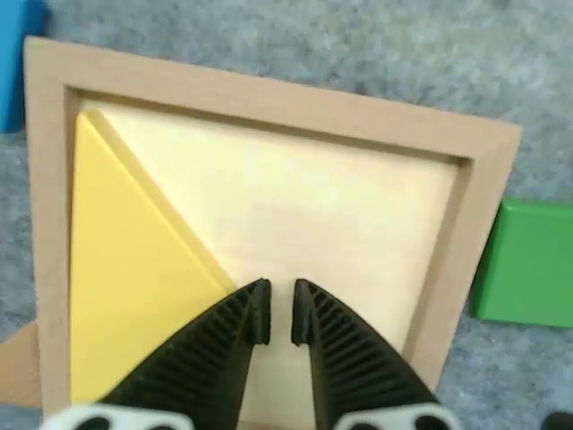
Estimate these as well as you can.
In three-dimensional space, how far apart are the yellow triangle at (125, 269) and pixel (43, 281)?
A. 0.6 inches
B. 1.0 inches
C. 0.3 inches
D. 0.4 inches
B.
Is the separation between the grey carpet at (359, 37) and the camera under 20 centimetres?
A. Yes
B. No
A.
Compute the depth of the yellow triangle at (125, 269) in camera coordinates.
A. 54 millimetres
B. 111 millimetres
B.
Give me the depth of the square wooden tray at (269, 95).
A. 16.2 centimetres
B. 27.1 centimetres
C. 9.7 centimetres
C.
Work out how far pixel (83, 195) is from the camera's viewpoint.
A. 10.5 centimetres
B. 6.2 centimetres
A.
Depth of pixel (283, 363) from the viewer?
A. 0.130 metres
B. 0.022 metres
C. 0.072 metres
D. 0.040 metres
A.
